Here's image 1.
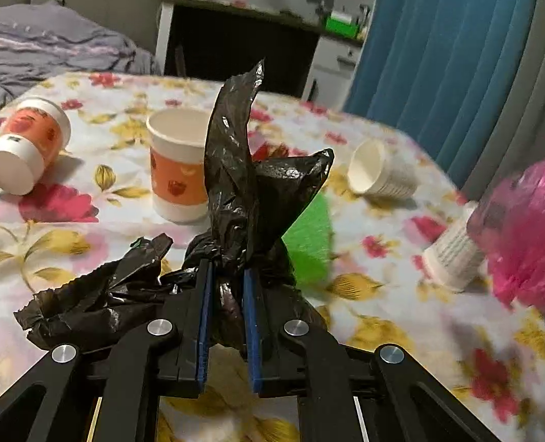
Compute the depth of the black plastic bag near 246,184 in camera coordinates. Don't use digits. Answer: eleven centimetres
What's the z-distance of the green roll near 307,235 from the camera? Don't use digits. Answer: twenty-three centimetres
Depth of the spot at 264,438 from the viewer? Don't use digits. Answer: fourteen centimetres
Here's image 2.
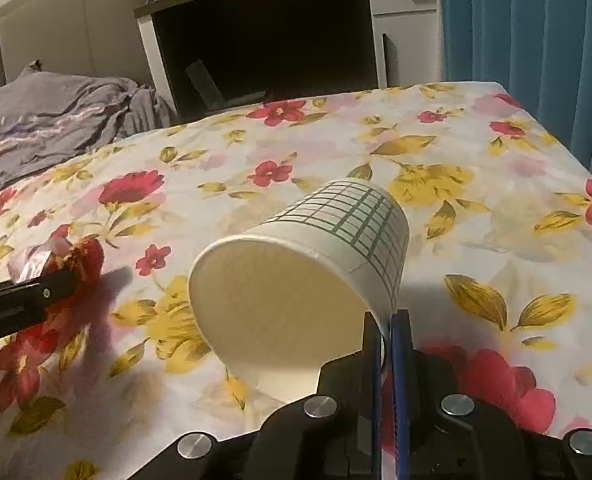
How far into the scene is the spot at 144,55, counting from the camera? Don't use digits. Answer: one hundred thirty-four centimetres
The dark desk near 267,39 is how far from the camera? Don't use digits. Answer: one hundred thirty-four centimetres
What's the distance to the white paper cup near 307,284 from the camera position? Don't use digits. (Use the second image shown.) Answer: fourteen centimetres
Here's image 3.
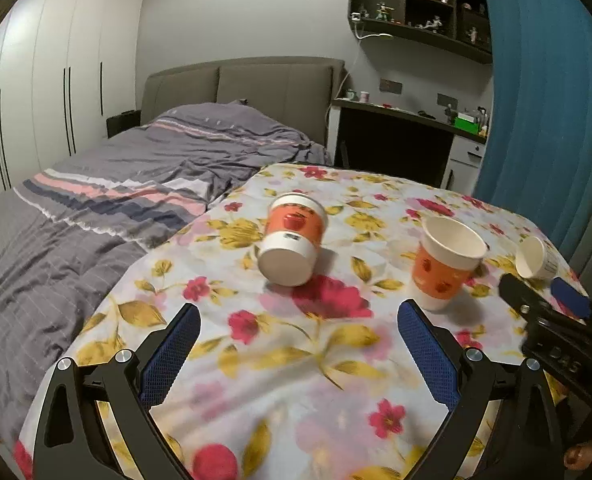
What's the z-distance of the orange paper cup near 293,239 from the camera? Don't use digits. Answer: twenty-two centimetres
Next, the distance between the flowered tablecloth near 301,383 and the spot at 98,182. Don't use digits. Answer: one hundred five centimetres
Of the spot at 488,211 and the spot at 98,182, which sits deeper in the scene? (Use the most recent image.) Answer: the spot at 98,182
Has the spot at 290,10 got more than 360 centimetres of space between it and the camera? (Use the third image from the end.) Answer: no
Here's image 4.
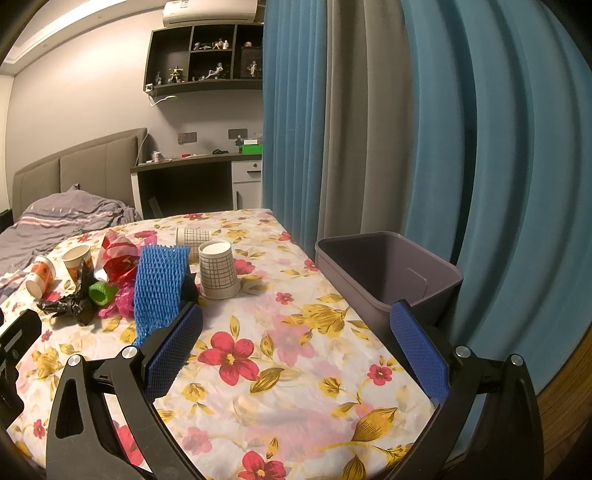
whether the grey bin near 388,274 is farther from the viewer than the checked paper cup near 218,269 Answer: yes
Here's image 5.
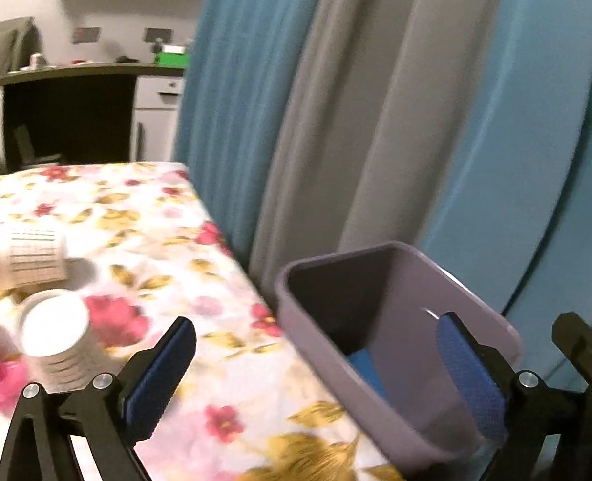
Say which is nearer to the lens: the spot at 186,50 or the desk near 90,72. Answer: the desk near 90,72
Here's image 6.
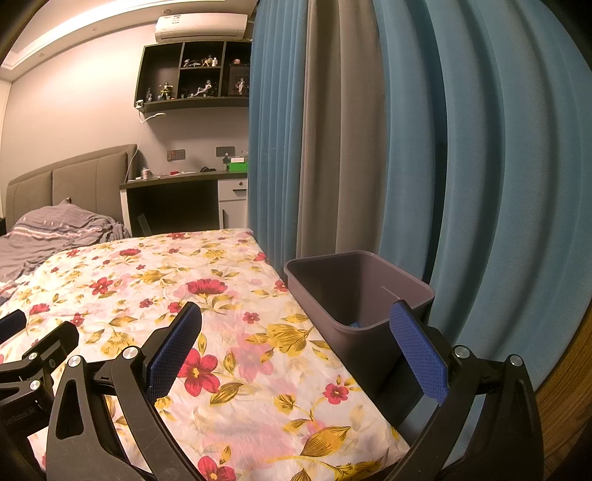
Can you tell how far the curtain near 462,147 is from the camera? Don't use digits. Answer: twenty-six centimetres
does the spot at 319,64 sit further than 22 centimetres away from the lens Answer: yes
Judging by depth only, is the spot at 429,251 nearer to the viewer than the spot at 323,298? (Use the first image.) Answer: no
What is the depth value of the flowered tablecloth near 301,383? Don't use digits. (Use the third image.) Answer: sixteen centimetres
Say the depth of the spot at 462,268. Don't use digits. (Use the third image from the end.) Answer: thirty-four centimetres
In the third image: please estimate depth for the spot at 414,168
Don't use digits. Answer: one hundred thirty-eight centimetres
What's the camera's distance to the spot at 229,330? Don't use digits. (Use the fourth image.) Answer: twenty-eight centimetres
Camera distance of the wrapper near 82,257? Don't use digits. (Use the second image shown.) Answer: twenty-five centimetres
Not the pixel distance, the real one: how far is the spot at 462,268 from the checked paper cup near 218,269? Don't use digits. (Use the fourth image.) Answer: forty-two centimetres
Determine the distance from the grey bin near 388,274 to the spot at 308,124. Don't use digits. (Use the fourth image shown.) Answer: fifty-three centimetres
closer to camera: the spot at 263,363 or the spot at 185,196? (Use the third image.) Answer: the spot at 263,363
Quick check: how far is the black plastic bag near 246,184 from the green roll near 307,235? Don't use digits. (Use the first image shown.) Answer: thirteen centimetres
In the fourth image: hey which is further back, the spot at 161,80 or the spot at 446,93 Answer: the spot at 161,80
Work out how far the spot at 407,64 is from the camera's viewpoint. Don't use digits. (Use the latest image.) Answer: thirty-one centimetres
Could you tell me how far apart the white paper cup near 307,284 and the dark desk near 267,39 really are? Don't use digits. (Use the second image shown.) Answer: one hundred forty centimetres
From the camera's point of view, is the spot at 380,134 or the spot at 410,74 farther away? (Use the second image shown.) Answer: the spot at 410,74
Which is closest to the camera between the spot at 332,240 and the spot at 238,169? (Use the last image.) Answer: the spot at 332,240
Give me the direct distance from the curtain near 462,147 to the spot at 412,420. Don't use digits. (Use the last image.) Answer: fifty-three centimetres
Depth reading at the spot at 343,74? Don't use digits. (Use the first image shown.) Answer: one hundred thirty-one centimetres
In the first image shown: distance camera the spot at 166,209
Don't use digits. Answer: twenty-four centimetres
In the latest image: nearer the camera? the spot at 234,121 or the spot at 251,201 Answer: the spot at 251,201
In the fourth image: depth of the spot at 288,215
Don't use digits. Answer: one hundred five centimetres
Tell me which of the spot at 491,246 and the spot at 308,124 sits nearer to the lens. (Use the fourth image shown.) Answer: the spot at 491,246
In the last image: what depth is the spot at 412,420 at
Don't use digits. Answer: thirty-three centimetres
